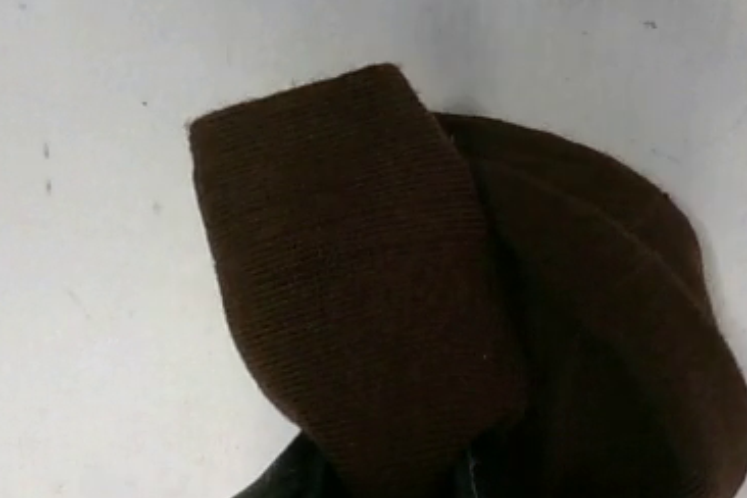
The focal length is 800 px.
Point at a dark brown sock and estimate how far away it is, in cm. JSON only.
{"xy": [362, 268], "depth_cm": 11.8}
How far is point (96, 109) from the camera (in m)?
0.165
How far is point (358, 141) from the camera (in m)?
0.118
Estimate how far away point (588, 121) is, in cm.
13.7
